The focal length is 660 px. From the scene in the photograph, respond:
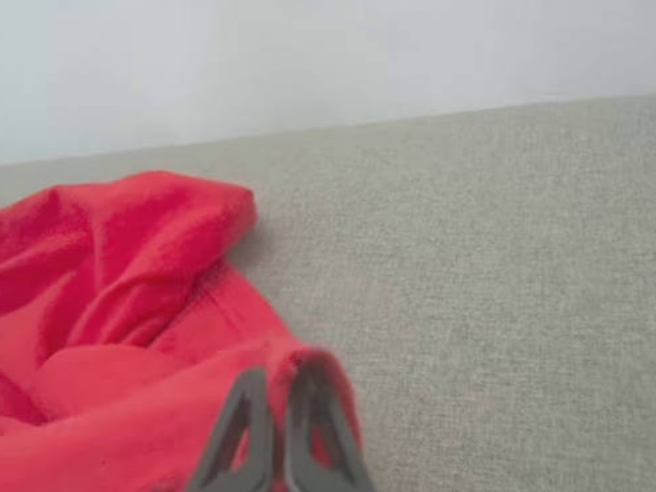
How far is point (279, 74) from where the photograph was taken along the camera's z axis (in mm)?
596

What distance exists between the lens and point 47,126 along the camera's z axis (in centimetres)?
69.2

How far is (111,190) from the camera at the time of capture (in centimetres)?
28.7

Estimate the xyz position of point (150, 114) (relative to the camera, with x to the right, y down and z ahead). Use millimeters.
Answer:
(-170, -124, 652)

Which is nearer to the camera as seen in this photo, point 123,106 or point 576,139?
point 576,139

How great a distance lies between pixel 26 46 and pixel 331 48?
30.0 cm

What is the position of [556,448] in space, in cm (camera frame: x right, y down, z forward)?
(6.9, 6.0, 18.9)

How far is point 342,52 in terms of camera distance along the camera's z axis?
572 mm

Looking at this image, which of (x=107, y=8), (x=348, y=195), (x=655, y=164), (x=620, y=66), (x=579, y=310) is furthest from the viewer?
(x=107, y=8)

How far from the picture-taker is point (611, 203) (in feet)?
0.935

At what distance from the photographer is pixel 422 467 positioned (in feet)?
0.638

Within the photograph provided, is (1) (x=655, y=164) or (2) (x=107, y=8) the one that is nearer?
(1) (x=655, y=164)

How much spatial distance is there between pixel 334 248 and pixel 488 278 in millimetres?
74

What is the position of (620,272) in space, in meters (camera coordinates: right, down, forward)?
(0.108, 0.010, 0.246)

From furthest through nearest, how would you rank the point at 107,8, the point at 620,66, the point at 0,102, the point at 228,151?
the point at 0,102
the point at 107,8
the point at 620,66
the point at 228,151

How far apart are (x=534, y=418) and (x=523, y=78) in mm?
396

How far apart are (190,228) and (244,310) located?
0.135ft

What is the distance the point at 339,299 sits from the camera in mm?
269

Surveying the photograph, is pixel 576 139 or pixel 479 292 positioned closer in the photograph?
pixel 479 292

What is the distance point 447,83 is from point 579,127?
0.218m

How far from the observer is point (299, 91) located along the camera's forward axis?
0.599m

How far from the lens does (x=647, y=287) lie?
9.33 inches

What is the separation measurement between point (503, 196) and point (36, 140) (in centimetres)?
56.0
